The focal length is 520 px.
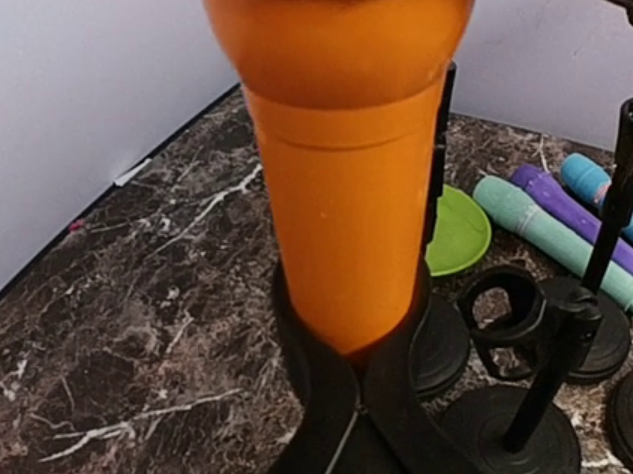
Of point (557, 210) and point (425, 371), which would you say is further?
point (557, 210)

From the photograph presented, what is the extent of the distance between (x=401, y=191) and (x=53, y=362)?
1.345 feet

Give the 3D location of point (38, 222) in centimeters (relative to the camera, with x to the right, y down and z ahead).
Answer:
(-31.3, -1.7, 52.3)

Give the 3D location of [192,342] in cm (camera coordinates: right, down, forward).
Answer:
(-10.4, 8.8, 41.8)

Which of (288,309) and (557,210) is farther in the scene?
(557,210)

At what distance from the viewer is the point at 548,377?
248 millimetres

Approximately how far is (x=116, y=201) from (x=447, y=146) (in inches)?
16.47

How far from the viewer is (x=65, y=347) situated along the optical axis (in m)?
0.413

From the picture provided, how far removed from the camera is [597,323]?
0.213 metres

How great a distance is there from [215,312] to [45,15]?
357 millimetres

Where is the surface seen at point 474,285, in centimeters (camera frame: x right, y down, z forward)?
(7.0, 2.2, 22.1)

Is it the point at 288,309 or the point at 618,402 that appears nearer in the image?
the point at 288,309

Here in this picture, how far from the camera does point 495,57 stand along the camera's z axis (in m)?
0.713

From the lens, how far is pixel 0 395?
37.3 centimetres

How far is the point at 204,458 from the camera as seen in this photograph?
338 millimetres

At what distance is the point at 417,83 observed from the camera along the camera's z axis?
77mm

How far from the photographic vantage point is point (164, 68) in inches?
26.21

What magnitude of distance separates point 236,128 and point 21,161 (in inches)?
11.84

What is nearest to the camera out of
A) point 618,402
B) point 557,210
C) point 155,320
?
point 618,402

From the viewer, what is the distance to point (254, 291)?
0.462 metres

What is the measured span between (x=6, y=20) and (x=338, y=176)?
492mm

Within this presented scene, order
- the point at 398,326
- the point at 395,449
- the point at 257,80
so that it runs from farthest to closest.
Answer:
the point at 398,326 → the point at 395,449 → the point at 257,80

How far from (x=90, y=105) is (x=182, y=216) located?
180mm
